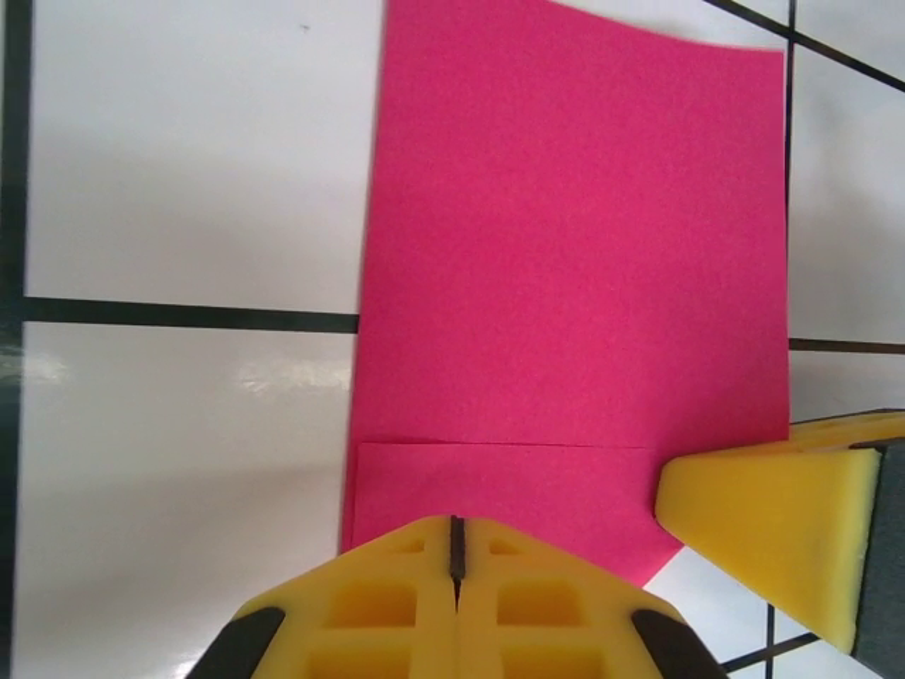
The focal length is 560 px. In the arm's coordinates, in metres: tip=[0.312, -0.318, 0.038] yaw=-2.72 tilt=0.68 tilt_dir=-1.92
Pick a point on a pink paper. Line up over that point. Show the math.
Pink paper: pixel (511, 484)
Spot straight below the gripper: (394, 506)
Error right in the image ≈ 0.028 m
Error up in the image ≈ 0.002 m
Image right, in the arm's axes = (cos(yaw), sin(yaw)) = (cos(-2.72), sin(-2.72)) = (-0.912, -0.409)
Image up, in the arm's axes = (-sin(yaw), cos(yaw)) = (0.409, -0.912)
Move = error right × image right + error up × image up = 0.028 × (-0.912, -0.409) + 0.002 × (0.409, -0.912) = (-0.025, -0.013) m
New position = tip + move = (0.312, -0.318) + (-0.025, -0.013) = (0.287, -0.331) m
Distance to move = √((-0.025)² + (-0.013)²) = 0.028 m
Lined up before the move (within 0.02 m)? 0.028 ≥ 0.02, so no
